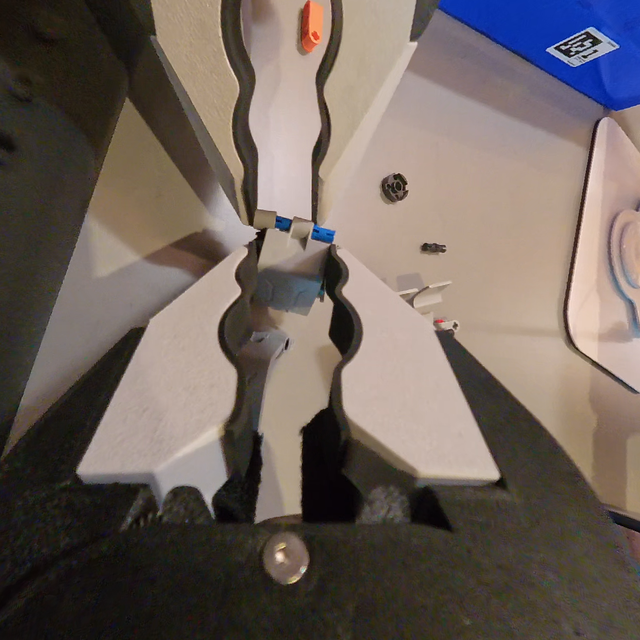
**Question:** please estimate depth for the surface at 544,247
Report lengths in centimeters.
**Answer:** 31.3 cm

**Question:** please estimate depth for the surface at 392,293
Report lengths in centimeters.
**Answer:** 10.7 cm

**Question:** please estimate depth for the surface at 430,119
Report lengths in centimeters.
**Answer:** 24.3 cm

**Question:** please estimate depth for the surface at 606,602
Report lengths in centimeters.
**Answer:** 5.6 cm

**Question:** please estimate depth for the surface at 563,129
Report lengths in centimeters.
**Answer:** 33.3 cm

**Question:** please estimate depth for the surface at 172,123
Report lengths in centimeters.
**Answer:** 15.3 cm

